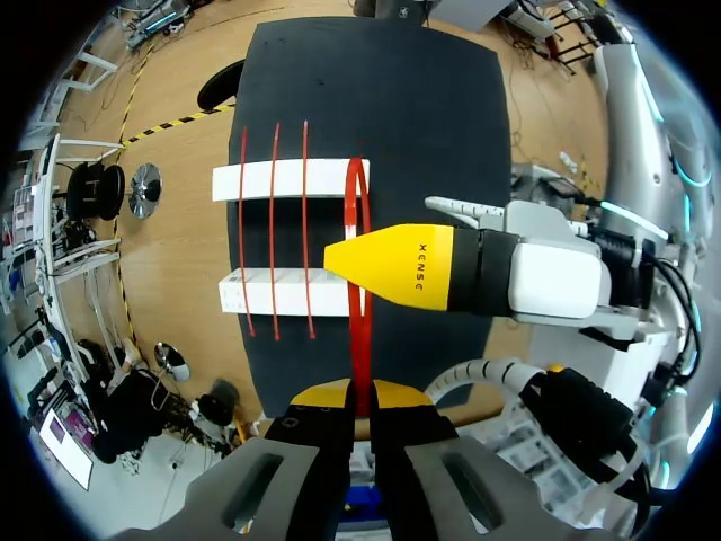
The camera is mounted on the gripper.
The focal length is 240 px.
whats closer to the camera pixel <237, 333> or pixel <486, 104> pixel <486, 104>
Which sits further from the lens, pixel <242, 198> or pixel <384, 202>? pixel <384, 202>
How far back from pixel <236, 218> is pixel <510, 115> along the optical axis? 68.6 cm
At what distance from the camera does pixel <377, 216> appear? 50.5 cm
